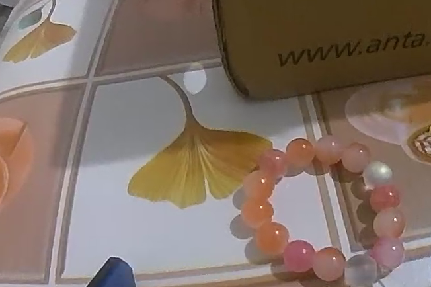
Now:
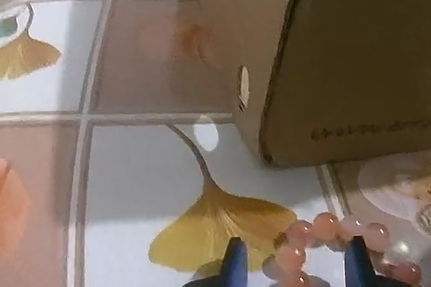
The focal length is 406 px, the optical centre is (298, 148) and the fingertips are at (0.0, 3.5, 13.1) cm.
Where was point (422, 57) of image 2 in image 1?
out of view
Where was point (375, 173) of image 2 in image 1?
[364, 99]
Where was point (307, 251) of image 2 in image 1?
[282, 179]
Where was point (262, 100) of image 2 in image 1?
[215, 28]
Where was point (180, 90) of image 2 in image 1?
[177, 46]
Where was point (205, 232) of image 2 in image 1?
[180, 165]
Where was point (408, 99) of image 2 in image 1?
[378, 14]
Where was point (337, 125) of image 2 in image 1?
[305, 48]
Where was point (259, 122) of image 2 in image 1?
[223, 55]
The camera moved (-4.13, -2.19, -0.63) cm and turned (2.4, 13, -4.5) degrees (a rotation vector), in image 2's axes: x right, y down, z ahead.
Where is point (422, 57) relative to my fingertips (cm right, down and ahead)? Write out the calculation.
Same point in image 1: out of view, so can't triangulate
Depth ≈ 12.7 cm
Right of the camera ≈ 4.1 cm
Down from the camera ≈ -3.0 cm
Offset = (right, down, depth) − fingertips = (4.1, -3.0, 12.7) − (0.0, 3.5, 13.1) = (4.1, -6.5, -0.4) cm
Would closing now pinch that exact spot? no
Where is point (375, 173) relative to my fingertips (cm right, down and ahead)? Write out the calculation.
Same point in image 1: (364, 99)
Lens distortion: small
With the camera's turn undone = (364, 99) rotated by (-2.4, -13, 4.5) degrees = (274, 118)
Parallax in x = 274 − 375 = -101 px
Pixels from centre = 274 − 298 = -24 px
Depth = (focal length × move right − pixels from centre × move ahead) ÷ parallax = (406 × (-4.13) − (-24) × (-0.63)) ÷ (-101) = (-1676.78 − 15.12) ÷ (-101) = -1691.9 ÷ (-101) = 16.8 cm
Right of the camera = (x − centre x) × depth ÷ focal length = (375 − 298) × 16.8 ÷ 406 = 3.2 cm
Down from the camera = (y − centre y) × depth ÷ focal length = (173 − 148) × 16.8 ÷ 406 = 1.0 cm
Offset = (right, down, depth) − fingertips = (3.2, 1.0, 16.8) − (0.0, 3.5, 13.1) = (3.2, -2.5, 3.7) cm
Would closing now pinch that exact spot? no
